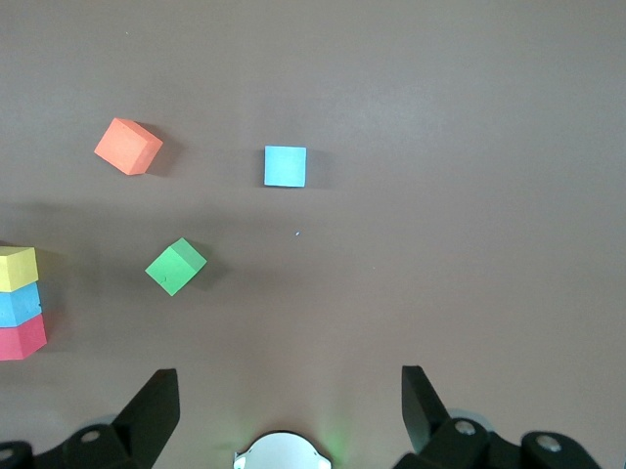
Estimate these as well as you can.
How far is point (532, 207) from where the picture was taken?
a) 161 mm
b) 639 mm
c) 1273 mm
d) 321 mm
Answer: b
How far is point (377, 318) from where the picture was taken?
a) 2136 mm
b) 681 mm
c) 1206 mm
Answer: b
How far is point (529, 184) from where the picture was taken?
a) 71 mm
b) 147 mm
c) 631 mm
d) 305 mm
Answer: c
